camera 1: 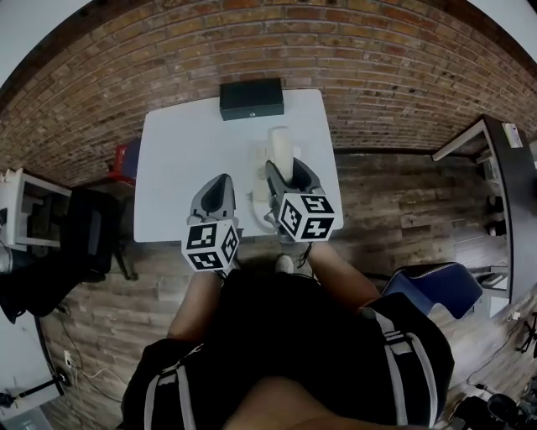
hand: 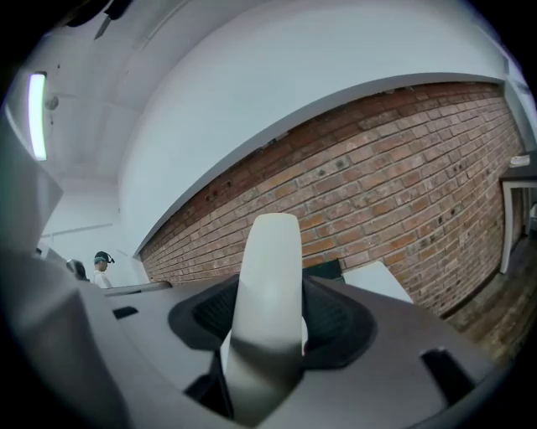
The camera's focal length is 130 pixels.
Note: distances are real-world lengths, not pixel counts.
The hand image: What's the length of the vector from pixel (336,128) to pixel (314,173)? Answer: 0.231 m
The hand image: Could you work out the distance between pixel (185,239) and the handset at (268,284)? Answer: 1.107 m
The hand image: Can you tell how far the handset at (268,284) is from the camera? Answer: 0.066 m
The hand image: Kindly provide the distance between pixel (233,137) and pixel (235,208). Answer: 0.361 m
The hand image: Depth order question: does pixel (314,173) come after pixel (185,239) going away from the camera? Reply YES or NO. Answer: NO
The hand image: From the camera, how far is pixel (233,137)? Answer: 0.489 m
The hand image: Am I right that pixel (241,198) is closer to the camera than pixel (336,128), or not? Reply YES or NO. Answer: NO
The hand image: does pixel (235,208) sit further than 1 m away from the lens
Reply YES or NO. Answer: NO
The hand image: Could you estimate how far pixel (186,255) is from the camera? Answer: 0.934 m
